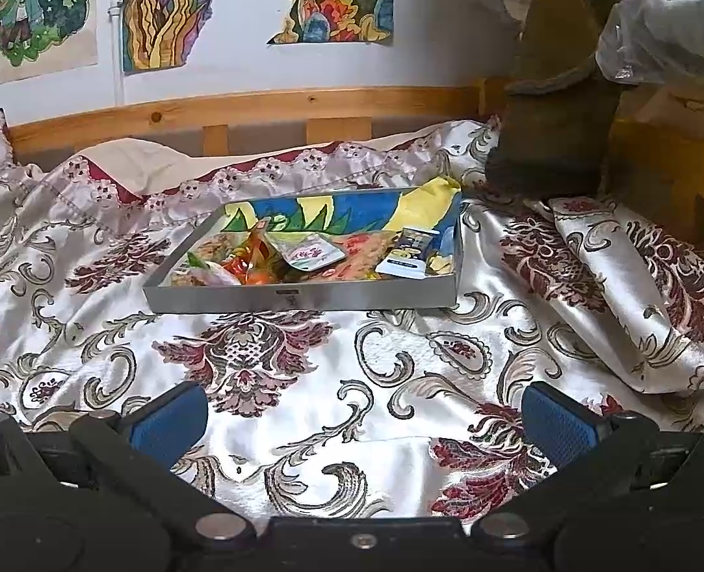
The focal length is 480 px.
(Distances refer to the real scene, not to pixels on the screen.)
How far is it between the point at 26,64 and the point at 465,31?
2.958ft

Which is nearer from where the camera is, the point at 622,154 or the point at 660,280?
the point at 660,280

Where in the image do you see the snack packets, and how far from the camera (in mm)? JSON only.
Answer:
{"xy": [262, 263], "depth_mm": 532}

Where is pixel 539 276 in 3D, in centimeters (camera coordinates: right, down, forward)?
(18.3, -0.8, 45.0)

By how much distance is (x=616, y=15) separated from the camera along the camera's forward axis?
334 mm

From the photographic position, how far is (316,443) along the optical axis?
32.8 cm

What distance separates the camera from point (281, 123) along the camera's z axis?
0.83m

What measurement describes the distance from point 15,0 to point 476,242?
39.54 inches

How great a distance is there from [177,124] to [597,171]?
69.5cm

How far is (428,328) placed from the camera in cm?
47.3

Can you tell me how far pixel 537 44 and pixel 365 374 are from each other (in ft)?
1.30

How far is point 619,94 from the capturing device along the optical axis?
473 millimetres

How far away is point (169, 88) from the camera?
835mm

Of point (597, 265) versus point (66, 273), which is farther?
point (66, 273)

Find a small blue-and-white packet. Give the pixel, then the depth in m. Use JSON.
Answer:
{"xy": [411, 253], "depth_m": 0.485}

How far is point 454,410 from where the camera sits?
35.5cm

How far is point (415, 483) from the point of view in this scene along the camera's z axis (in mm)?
271

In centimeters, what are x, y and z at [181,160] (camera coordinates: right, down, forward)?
(-30.1, -21.7, 79.8)
